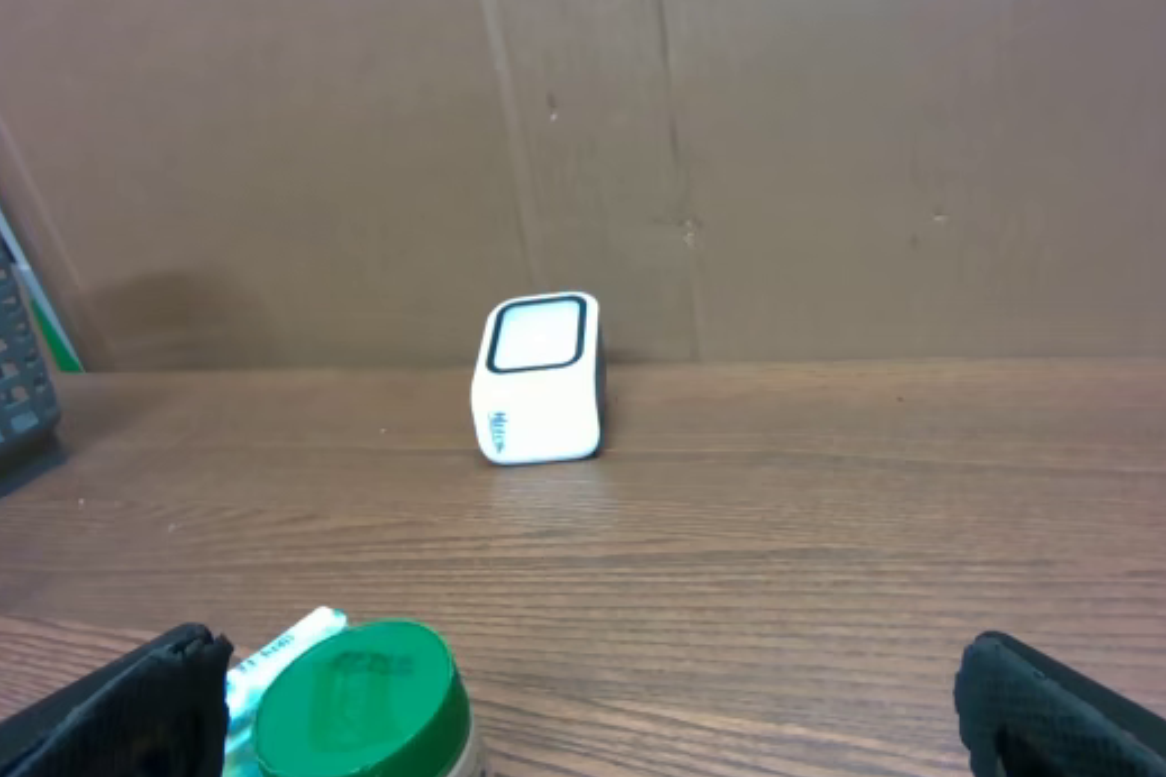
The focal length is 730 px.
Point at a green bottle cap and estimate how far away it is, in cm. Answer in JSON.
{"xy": [360, 724], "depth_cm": 22.5}
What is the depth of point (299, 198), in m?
0.723
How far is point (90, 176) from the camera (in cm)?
80.7
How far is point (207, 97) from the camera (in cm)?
70.6
